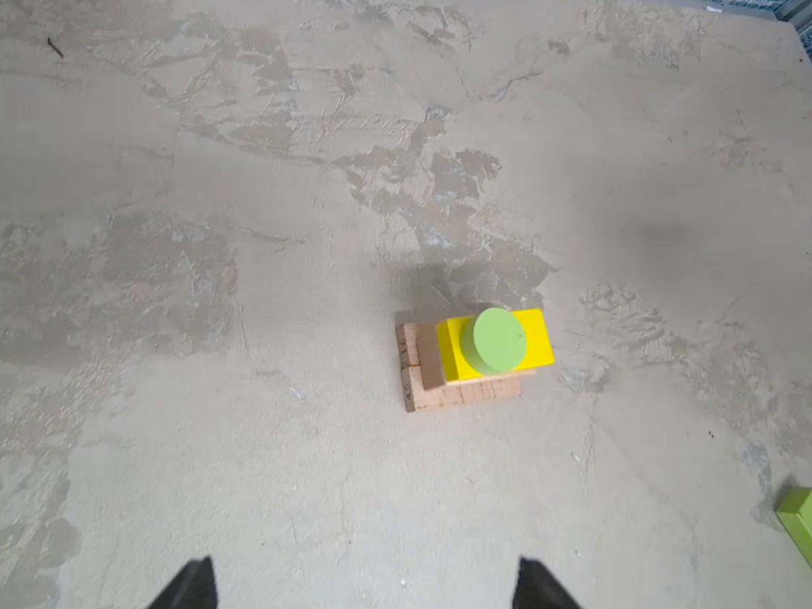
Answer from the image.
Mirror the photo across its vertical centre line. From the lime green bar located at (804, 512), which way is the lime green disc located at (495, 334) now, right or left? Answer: Right.
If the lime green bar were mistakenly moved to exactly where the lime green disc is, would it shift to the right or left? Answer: Left.
